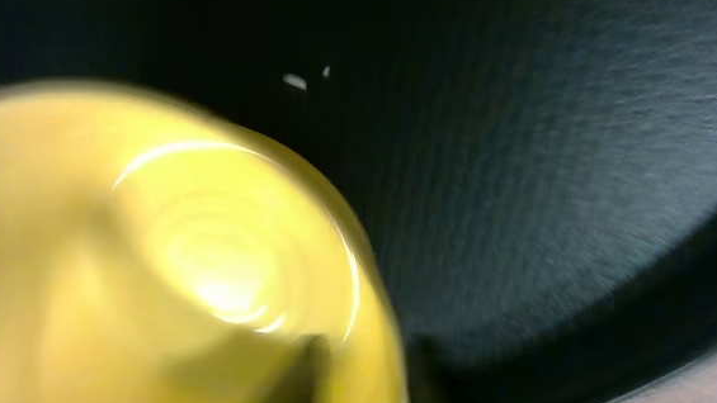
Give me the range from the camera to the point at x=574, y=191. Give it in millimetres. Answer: In camera coordinates, the point at x=574, y=191 has a depth of 122 mm.
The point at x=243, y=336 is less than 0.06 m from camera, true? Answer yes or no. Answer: No
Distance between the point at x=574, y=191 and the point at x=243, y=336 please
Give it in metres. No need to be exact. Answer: In the real scene, the point at x=574, y=191 and the point at x=243, y=336 are separated by 0.11 m, point to point.
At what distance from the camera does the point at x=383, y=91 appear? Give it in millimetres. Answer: In camera coordinates, the point at x=383, y=91 has a depth of 119 mm.
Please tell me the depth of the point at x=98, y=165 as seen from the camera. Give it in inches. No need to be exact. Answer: Looking through the camera, the point at x=98, y=165 is about 5 in away.
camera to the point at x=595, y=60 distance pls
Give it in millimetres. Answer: The camera is separated from the point at x=595, y=60 by 111 mm.
